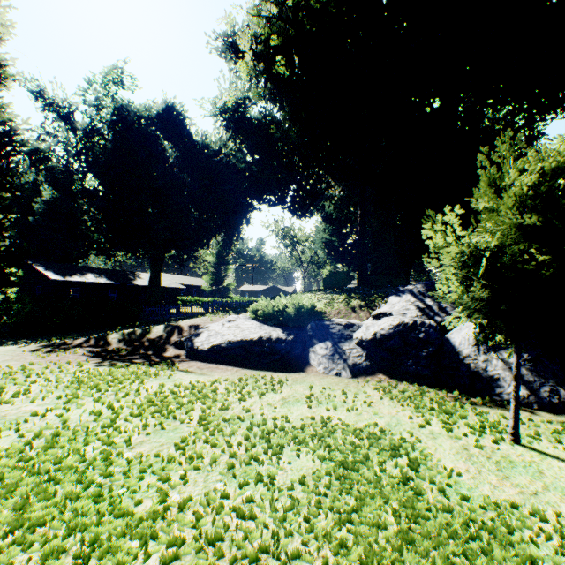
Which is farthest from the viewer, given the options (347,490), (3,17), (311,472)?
(3,17)

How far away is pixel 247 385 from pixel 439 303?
263 inches

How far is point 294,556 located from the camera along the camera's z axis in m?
2.38

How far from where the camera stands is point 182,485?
10.5ft

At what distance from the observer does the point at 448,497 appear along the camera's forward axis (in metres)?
3.19

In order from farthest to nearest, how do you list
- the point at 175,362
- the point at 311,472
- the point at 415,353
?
the point at 175,362 > the point at 415,353 > the point at 311,472

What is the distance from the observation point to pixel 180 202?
34031mm

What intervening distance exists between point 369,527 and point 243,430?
2.36 meters

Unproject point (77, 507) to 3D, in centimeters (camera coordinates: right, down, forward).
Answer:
(-199, 218, 274)

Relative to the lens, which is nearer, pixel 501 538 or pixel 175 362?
pixel 501 538

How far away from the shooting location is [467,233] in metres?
5.55

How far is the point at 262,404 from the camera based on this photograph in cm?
552

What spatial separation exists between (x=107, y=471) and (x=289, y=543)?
223cm

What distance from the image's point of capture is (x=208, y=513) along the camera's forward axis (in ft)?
9.15

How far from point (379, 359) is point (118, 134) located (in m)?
35.3

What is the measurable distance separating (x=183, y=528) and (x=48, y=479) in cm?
181

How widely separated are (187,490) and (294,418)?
7.82 ft

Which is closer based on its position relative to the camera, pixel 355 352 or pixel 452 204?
pixel 355 352

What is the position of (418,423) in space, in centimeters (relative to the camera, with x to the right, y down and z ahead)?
(250, 260, 521)

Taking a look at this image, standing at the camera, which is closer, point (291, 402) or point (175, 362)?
point (291, 402)

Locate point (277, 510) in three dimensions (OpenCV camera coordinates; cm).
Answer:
(-5, 233, 289)

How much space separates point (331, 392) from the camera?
21.8ft

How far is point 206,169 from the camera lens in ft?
111
